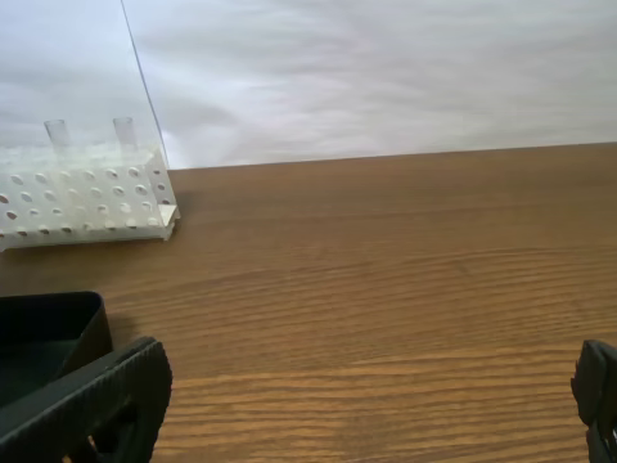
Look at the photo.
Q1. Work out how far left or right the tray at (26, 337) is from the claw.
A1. left: 11.1 inches

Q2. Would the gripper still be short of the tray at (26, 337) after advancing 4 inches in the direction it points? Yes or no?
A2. yes

